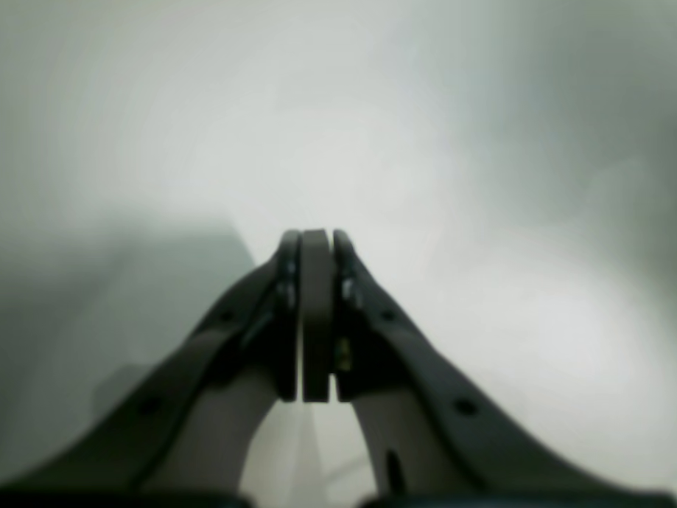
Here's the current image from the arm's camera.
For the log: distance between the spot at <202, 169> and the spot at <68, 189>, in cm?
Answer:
5.4 cm
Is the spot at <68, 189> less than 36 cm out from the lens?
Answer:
Yep
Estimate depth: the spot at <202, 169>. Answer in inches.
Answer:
6.1 in
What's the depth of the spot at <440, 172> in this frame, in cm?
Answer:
15.9 cm
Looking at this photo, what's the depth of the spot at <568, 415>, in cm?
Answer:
15.1 cm
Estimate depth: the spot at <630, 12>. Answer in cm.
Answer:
16.6 cm
